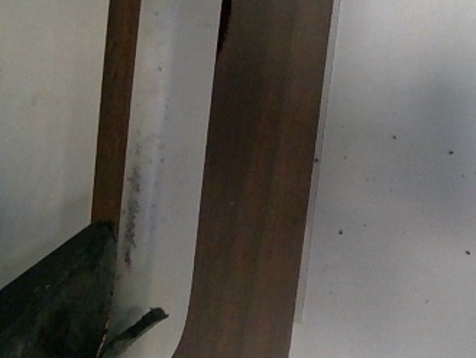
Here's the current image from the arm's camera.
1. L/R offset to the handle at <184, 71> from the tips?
2.9 cm to the left.
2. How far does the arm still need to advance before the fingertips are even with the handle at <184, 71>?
About 0.8 cm.
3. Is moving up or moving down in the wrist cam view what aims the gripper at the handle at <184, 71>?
Up.
